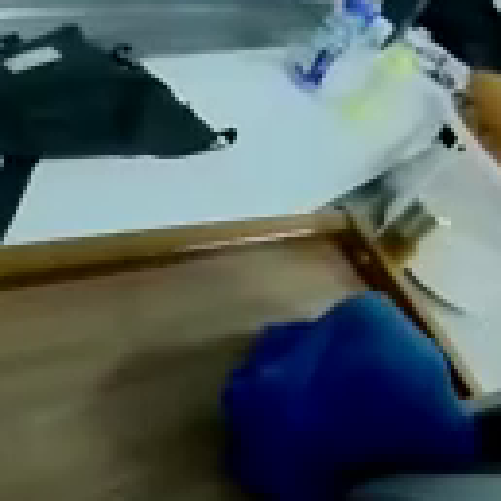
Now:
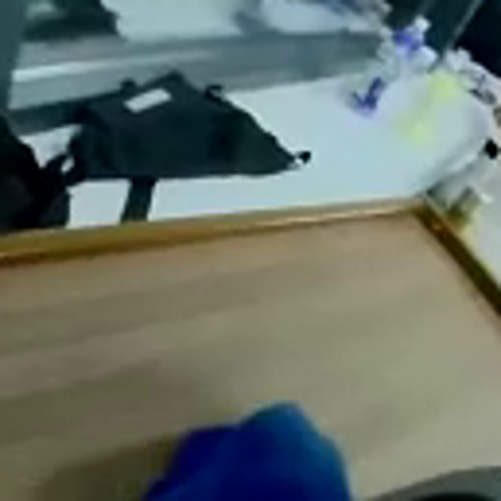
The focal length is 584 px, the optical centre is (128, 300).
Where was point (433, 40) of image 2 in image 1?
[390, 12]
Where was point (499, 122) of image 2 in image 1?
[457, 108]
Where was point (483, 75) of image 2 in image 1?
[443, 56]
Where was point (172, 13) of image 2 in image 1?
out of view
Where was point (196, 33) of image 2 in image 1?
out of view
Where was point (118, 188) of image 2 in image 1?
out of view
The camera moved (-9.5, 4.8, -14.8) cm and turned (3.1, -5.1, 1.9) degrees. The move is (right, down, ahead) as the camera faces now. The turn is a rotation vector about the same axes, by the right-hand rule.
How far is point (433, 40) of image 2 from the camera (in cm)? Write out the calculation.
In image 1: (390, 12)
Lens distortion: too large to triangulate
Depth ≈ 167.6 cm
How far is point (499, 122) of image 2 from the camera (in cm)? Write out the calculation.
In image 1: (457, 108)
Lens distortion: too large to triangulate
Depth ≈ 150.6 cm
